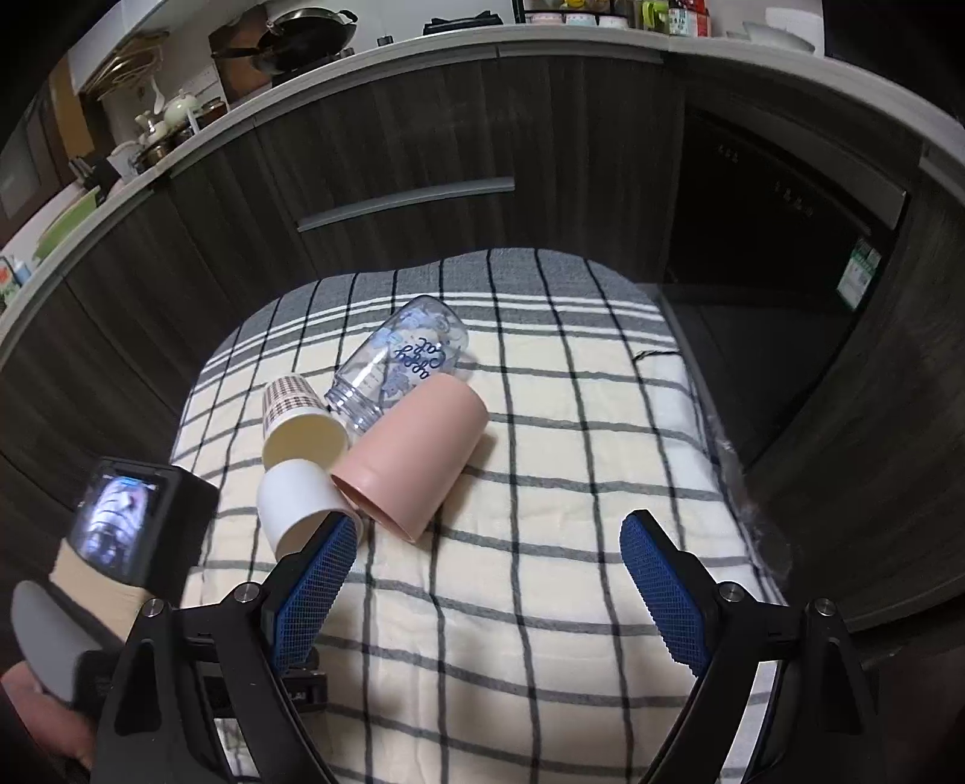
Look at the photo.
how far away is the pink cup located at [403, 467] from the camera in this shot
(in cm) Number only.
21.6
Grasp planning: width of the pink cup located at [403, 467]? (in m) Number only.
0.064
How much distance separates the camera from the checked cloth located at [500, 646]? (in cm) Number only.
20.1
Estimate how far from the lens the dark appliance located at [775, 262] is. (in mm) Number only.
405
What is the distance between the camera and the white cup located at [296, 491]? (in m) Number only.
0.214
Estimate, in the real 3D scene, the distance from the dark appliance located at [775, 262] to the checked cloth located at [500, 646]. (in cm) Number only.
60.6
